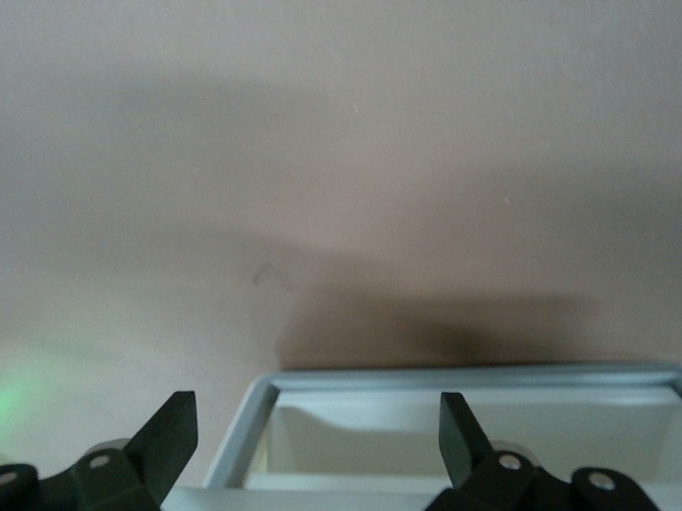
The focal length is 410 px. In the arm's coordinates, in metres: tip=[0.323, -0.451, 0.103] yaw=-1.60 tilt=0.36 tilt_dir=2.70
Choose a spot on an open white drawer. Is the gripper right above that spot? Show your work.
Open white drawer: pixel (448, 375)
Spot straight below the gripper: (353, 286)
Error right in the image: about 0.065 m
Error up in the image: about -0.060 m
Image right, in the arm's axes = (cos(yaw), sin(yaw)) = (cos(-1.60), sin(-1.60)) = (-0.029, -1.000)
Image up, in the arm's axes = (-sin(yaw), cos(yaw)) = (1.000, -0.029)
Move = error right * image right + error up * image up = 0.065 * (-0.029, -1.000) + (-0.060) * (1.000, -0.029) = (-0.062, -0.063) m
Goal = tip + move = (0.323, -0.451) + (-0.062, -0.063) = (0.261, -0.514) m
Distance to move = sqrt((-0.062)^2 + (-0.063)^2) = 0.088 m
Lined up (within 0.02 m)? 0.088 >= 0.02, so no
